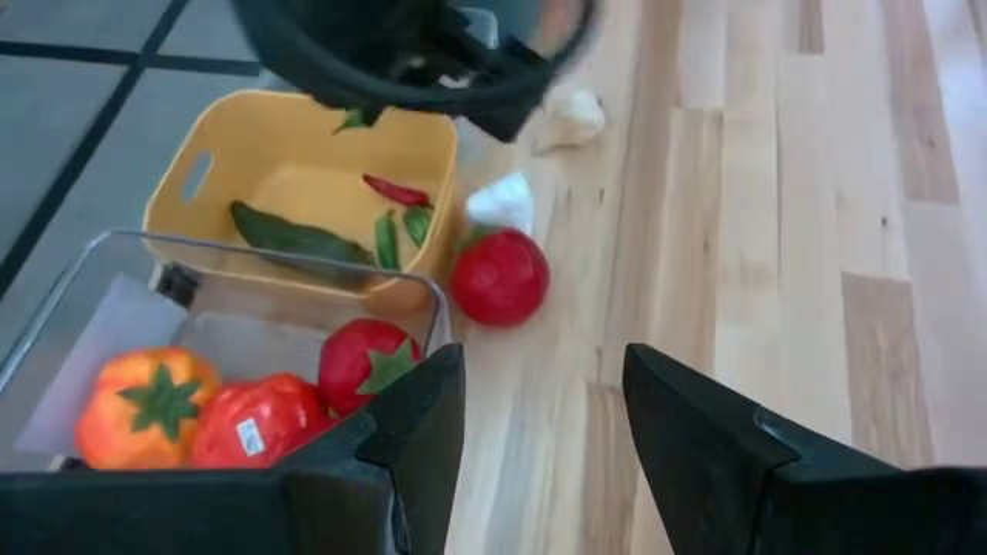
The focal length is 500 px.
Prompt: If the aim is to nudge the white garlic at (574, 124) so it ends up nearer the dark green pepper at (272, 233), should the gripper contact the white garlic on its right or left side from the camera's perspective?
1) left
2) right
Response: 2)

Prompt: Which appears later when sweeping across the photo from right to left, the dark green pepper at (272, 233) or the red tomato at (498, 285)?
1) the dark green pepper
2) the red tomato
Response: 1)

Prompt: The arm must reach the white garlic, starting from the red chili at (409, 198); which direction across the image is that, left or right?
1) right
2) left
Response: 1)

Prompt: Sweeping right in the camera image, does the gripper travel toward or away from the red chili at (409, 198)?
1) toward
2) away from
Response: 2)

